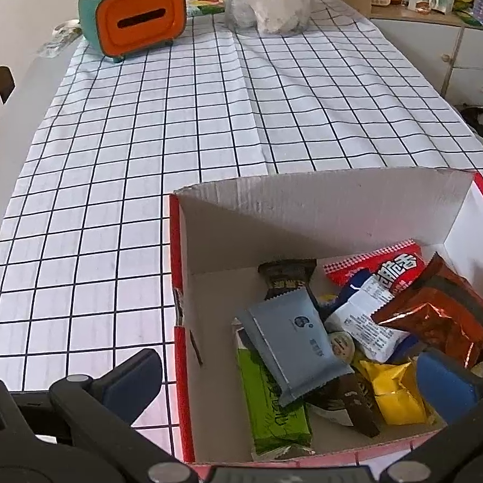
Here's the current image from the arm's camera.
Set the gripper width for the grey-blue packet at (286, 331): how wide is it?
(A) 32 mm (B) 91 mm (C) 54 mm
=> (C)
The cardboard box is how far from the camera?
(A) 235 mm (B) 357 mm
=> (B)
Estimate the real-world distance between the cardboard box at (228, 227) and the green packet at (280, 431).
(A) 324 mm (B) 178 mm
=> (B)
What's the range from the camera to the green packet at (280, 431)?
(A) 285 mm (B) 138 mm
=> (A)
